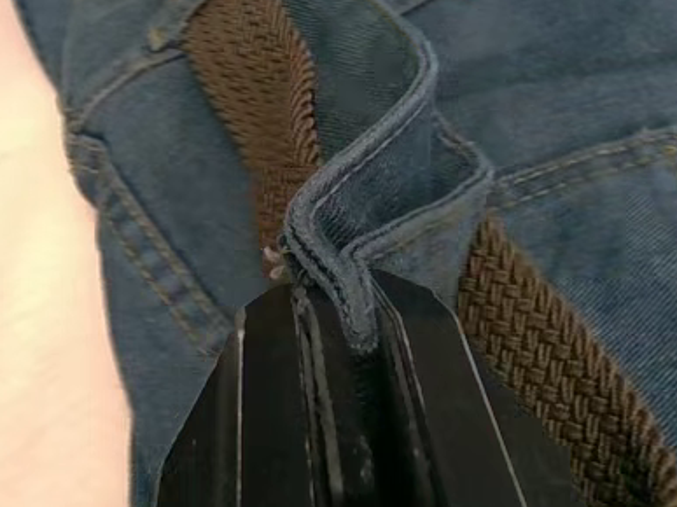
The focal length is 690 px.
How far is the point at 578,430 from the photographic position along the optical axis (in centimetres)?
10.0

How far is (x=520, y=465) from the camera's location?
0.203 ft

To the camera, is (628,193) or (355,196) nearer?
(355,196)

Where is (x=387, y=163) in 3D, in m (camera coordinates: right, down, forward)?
(0.008, -0.015, 0.112)

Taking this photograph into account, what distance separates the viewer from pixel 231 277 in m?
0.14

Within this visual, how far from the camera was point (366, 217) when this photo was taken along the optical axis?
102 mm

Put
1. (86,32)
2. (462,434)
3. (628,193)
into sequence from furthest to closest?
(86,32) → (628,193) → (462,434)

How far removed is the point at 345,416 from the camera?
6.5 centimetres

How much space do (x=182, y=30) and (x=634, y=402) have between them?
128 millimetres

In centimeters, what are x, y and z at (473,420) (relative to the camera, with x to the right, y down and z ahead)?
(1.2, 1.6, 6.5)

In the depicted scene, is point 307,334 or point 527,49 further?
point 527,49

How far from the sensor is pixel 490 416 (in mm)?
66

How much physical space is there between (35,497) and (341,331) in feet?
0.33

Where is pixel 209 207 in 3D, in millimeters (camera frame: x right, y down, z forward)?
(-29, -10, 150)

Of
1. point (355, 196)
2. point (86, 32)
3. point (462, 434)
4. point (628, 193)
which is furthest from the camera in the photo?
point (86, 32)

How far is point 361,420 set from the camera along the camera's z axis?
66 millimetres

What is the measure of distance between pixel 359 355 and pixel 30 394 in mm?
108

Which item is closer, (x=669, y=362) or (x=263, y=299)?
(x=263, y=299)

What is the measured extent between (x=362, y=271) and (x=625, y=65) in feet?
0.35

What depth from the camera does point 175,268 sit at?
0.15 metres

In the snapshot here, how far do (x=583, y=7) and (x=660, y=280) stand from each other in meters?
0.08

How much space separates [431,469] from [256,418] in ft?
0.05

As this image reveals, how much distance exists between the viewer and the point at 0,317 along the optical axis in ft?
0.55
